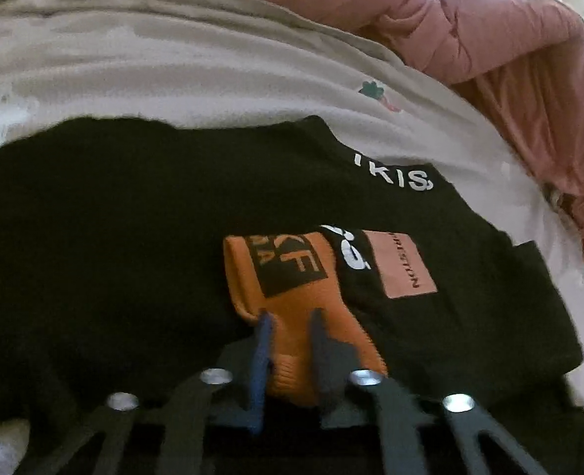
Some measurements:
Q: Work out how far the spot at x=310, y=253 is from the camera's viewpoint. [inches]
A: ~6 inches
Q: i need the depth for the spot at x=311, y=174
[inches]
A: ~8 inches
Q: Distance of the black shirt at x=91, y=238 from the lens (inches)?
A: ~4 inches
